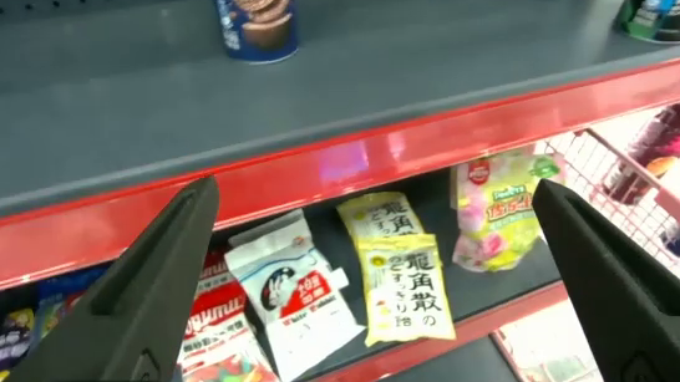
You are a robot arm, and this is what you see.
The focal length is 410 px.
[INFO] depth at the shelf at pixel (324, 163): 275 millimetres
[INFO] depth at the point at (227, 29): 346 millimetres
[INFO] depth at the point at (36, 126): 295 millimetres
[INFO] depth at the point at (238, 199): 264 millimetres
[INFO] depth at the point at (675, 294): 83 millimetres
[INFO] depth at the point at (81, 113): 306 millimetres
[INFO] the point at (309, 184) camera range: 275 millimetres
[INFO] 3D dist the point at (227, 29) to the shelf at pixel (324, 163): 160 millimetres
